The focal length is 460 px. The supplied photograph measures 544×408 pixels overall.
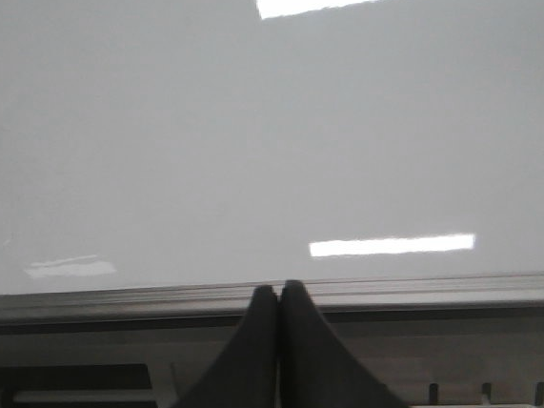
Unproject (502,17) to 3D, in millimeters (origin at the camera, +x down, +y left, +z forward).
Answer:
(-126, -156, 312)

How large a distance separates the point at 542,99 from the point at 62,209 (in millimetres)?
349

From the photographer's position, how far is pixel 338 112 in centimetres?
32.8

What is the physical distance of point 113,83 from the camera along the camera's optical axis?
0.365 m

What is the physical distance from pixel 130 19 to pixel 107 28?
0.066 ft

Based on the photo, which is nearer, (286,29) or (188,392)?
(188,392)

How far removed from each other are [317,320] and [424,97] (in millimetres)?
262

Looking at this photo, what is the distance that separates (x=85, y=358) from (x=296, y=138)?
0.250m

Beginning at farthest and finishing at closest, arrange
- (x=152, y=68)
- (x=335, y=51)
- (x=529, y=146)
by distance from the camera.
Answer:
(x=152, y=68), (x=335, y=51), (x=529, y=146)

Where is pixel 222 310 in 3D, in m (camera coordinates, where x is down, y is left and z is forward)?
(0.073, 0.034, 0.324)

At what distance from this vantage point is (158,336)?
0.352m

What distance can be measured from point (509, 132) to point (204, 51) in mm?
224

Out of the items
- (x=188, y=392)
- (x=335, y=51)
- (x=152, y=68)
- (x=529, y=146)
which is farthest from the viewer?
(x=152, y=68)

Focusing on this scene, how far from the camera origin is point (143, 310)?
1.086ft

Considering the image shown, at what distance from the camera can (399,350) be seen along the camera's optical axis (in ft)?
1.149

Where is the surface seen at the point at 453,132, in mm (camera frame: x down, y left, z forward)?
(-49, -123, 312)

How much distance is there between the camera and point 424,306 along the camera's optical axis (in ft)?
0.995

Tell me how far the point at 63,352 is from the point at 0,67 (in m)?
0.237

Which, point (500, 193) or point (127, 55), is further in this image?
point (127, 55)

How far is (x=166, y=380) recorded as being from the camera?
1.321 feet

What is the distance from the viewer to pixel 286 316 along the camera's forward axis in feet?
0.312

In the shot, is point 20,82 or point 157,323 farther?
point 20,82

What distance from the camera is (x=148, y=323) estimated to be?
339 mm
